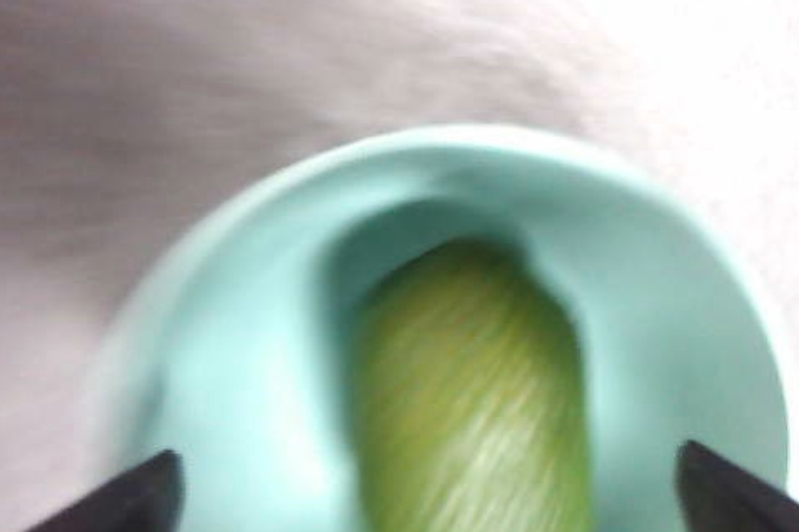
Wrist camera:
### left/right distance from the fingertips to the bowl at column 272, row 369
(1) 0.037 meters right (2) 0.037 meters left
(2) 0.037 meters left

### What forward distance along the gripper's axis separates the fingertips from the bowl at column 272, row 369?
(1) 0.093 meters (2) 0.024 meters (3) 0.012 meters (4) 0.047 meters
(4) 0.047 meters

